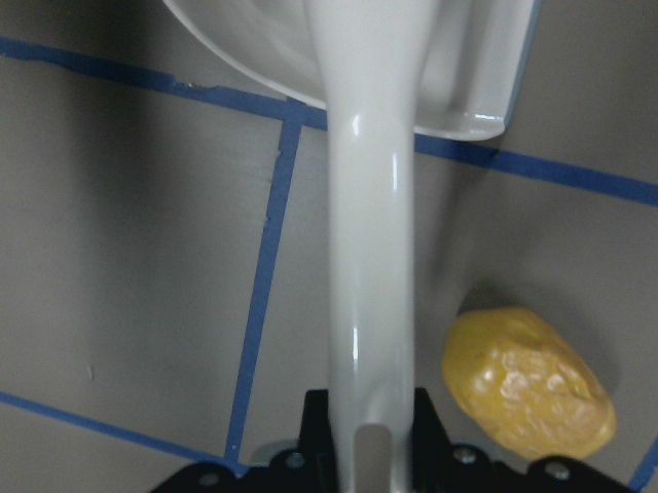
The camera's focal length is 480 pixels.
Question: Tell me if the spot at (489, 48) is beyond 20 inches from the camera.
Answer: no

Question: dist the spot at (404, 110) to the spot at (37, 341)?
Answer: 11.8 inches

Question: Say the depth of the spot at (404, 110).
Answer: 4.8 inches

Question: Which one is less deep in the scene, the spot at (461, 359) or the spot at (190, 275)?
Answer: the spot at (461, 359)

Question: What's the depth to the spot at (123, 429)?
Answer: 12.7 inches

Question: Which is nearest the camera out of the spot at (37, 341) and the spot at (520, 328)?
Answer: the spot at (520, 328)

